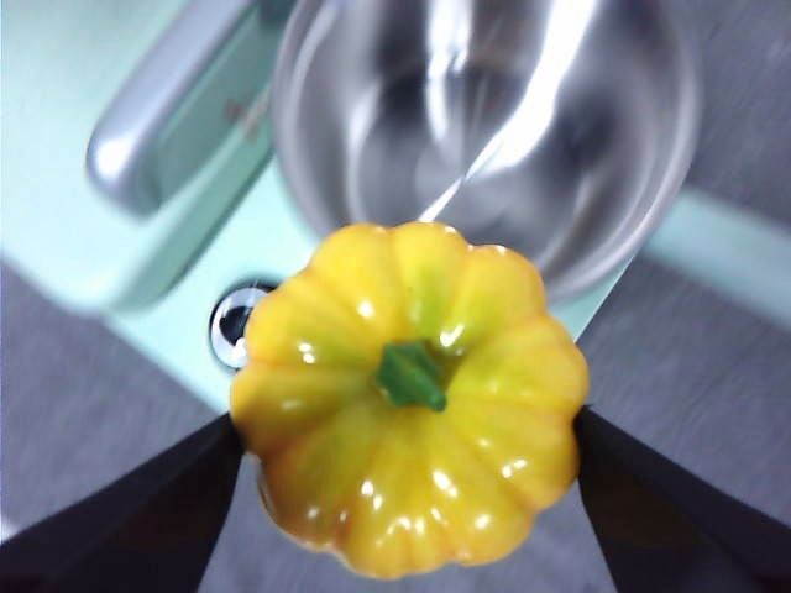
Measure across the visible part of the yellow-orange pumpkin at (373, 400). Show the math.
Real size ≈ 6.8 cm
Edge pixels: (231, 400), (582, 400)
Apparent size = 582 − 231 = 351 px
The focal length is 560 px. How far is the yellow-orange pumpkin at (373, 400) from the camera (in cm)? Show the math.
Depth = focal length × real size ÷ apparent size = 560 × 6.8 ÷ 351 = 10.8 cm
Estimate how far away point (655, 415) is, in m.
0.332
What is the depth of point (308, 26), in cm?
21.1
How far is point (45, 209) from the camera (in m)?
0.264
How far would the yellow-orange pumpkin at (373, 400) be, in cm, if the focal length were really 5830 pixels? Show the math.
Depth = focal length × real size ÷ apparent size = 5830 × 6.8 ÷ 351 = 112.9 cm
